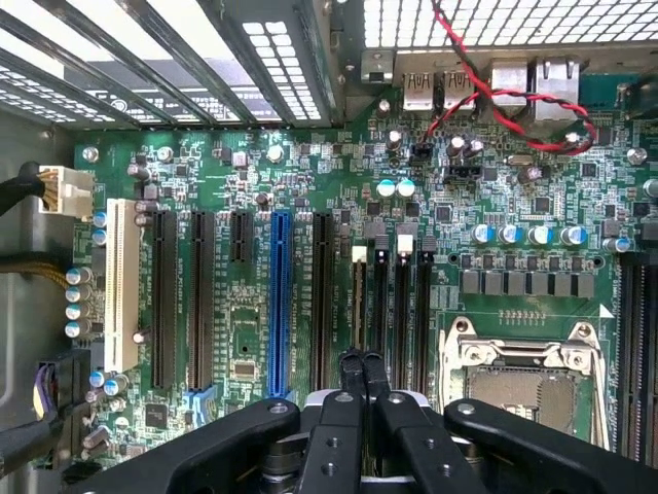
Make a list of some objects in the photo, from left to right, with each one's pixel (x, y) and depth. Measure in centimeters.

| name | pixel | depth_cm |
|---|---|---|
| white power connector | [74, 187] | 19.6 |
| blue and silver capacitor | [76, 276] | 20.7 |
| blue and silver capacitor | [76, 293] | 20.6 |
| blue and silver capacitor | [114, 386] | 20.6 |
| white expansion slot | [122, 257] | 19.8 |
| black expansion slot | [165, 275] | 20.4 |
| black expansion slot | [200, 311] | 20.1 |
| black expansion slot | [242, 222] | 19.6 |
| blue expansion slot | [281, 275] | 19.7 |
| black expansion slot | [323, 228] | 19.4 |
| black memory slot | [380, 268] | 19.5 |
| black memory slot | [400, 342] | 19.5 |
| black memory slot | [424, 269] | 19.2 |
| blue and silver capacitor | [481, 234] | 18.6 |
| green motherboard | [485, 267] | 19.3 |
| blue and silver capacitor | [507, 234] | 18.5 |
| blue and silver capacitor | [574, 236] | 18.2 |
| blue and silver capacitor | [621, 245] | 17.9 |
| black expansion slot | [637, 382] | 18.6 |

